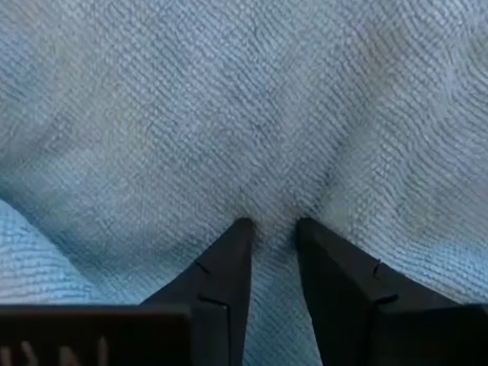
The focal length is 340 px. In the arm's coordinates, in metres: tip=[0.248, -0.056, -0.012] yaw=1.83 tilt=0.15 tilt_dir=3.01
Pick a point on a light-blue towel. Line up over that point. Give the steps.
Light-blue towel: at (138, 113)
Where the gripper would land: (270, 239)
Error right in the picture ≈ -0.038 m
Error up in the picture ≈ 0.039 m
Picture right, in the arm's axes = (cos(yaw), sin(yaw)) = (cos(1.83), sin(1.83)) = (-0.256, 0.967)
Picture up, in the arm's axes = (-sin(yaw), cos(yaw)) = (-0.967, -0.256)
Move = error right × picture right + error up × picture up = -0.038 × (-0.256, 0.967) + 0.039 × (-0.967, -0.256) = (-0.028, -0.047) m
Goal = tip + move = (0.248, -0.056) + (-0.028, -0.047) = (0.220, -0.103) m
Length of the move = √((-0.028)² + (-0.047)²) = 0.055 m
Lined up before the move (within 0.02 m)? 0.055 ≥ 0.02, so no
